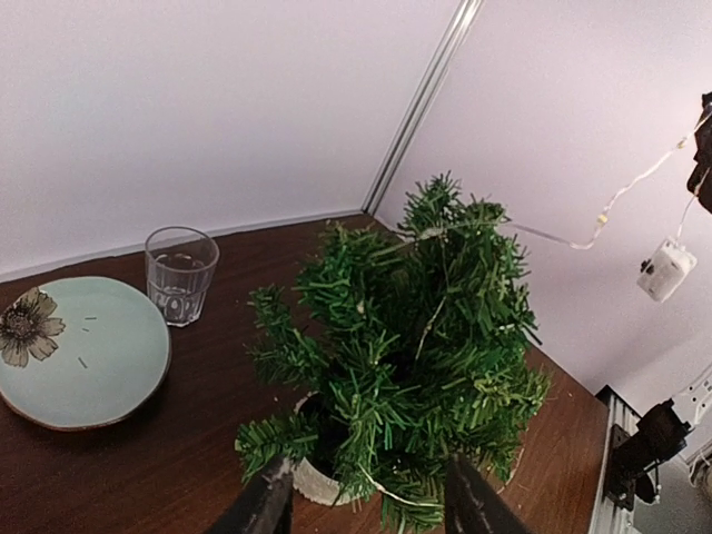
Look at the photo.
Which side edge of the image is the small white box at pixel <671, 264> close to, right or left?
Right.
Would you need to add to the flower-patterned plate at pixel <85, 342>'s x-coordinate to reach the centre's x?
Yes.
